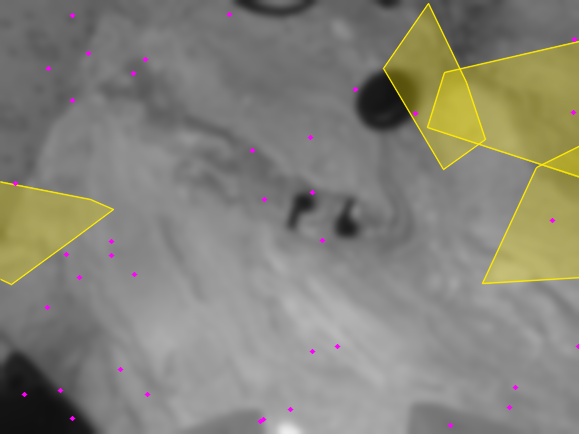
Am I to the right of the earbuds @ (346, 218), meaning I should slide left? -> no
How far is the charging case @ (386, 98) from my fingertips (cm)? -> around 29.1 centimetres
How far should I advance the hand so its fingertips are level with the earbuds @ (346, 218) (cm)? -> around 25.7 centimetres
